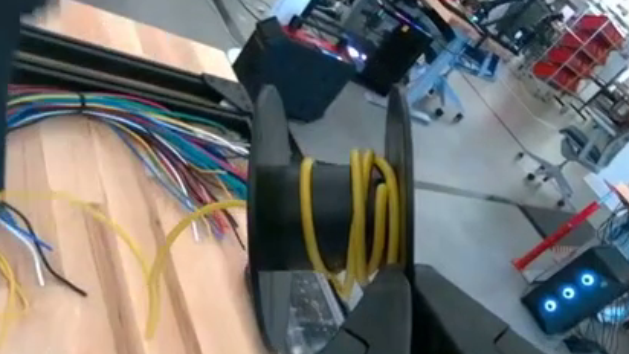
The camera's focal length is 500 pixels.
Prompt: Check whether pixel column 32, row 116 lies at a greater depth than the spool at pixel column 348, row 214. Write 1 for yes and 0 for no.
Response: 1

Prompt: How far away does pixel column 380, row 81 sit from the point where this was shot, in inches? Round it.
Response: 134 in.

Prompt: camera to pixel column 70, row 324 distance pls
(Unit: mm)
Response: 349 mm.

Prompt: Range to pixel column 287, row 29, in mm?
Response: 2139 mm.

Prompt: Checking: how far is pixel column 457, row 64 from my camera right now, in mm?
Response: 3463 mm.

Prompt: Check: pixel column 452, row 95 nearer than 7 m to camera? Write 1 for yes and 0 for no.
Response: 1

